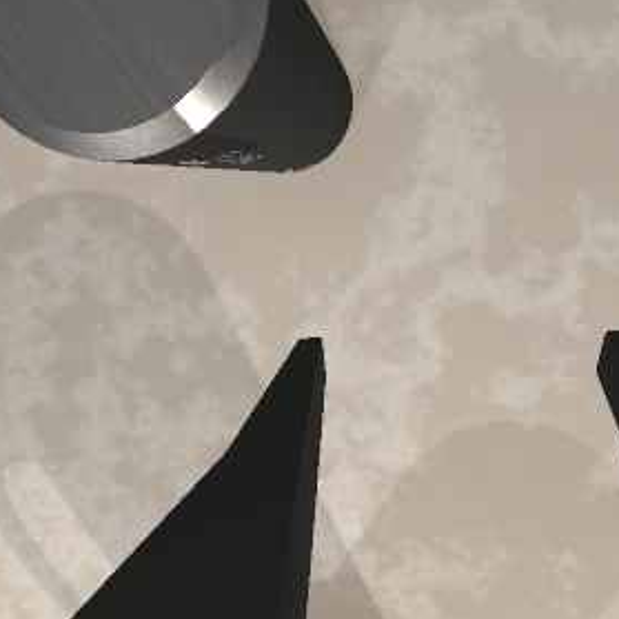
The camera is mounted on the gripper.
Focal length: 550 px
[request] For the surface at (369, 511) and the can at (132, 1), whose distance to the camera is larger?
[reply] The surface at (369, 511).
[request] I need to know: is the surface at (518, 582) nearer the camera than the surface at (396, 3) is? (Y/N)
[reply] N
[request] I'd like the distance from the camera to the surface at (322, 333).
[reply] Somewhere near 229 mm.
